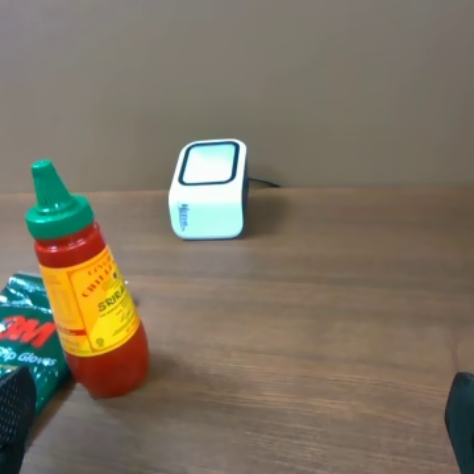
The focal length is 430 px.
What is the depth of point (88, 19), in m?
0.57
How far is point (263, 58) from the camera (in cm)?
55.1
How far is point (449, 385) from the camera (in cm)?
30.5
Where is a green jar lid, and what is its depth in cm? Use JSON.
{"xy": [58, 216], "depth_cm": 26.3}
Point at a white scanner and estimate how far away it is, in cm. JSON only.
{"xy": [208, 191], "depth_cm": 50.8}
